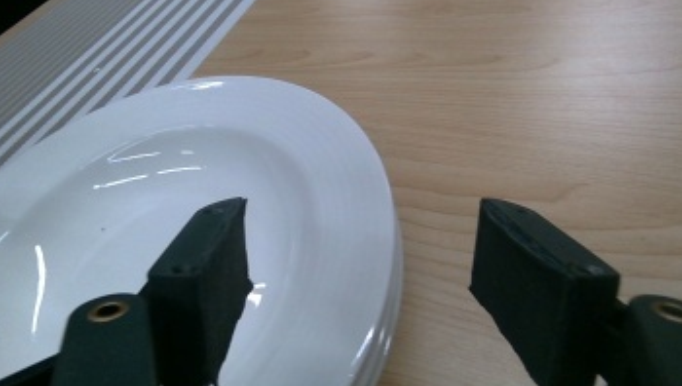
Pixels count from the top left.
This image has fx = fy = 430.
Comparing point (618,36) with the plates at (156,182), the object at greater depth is point (618,36).
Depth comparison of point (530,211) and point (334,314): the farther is point (334,314).
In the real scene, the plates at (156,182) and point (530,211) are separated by 0.18 m, point to point.
